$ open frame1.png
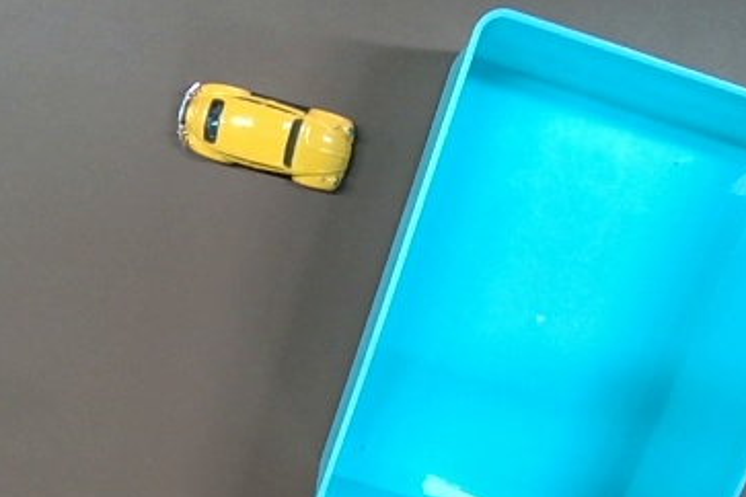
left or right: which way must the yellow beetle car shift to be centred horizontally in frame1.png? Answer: right
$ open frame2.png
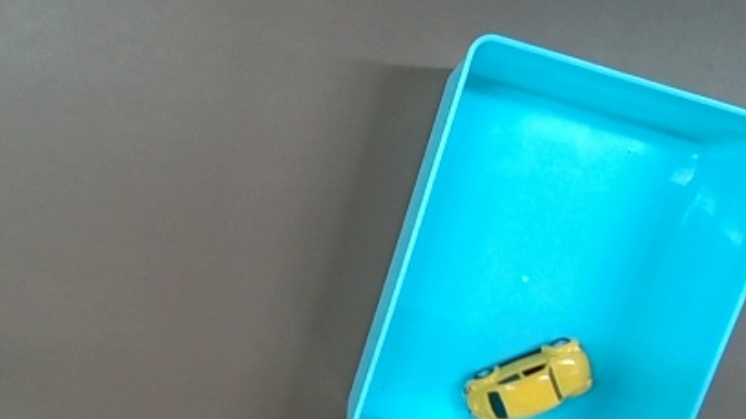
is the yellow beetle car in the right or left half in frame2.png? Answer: right
